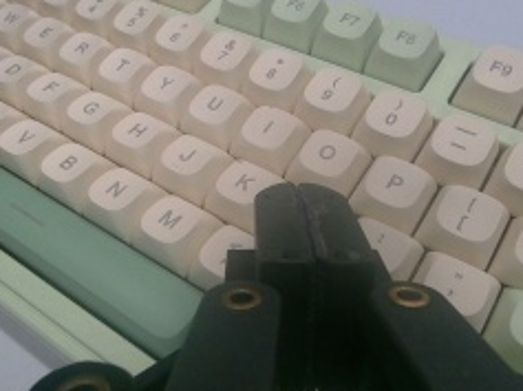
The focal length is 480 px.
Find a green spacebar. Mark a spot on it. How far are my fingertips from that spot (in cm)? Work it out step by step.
Where the fingertips would meet: at (299, 255), depth ≈ 11.2 cm
Green spacebar: at (137, 297), depth ≈ 11.2 cm
Ahead = object depth - fingertip depth = 11.2 - 11.2 = 0.0 cm
Right of the fingertips ≈ -3.8 cm
Down from the fingertips ≈ 1.0 cm
Straight-line distance = √(ahead² + right² + down²) = √(0.0² + (-3.8)² + 1.0²) = 3.9 cm
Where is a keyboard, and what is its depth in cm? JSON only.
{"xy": [62, 111], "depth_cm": 14.6}
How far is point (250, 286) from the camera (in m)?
0.076
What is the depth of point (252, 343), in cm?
6.3
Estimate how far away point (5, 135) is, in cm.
14.1
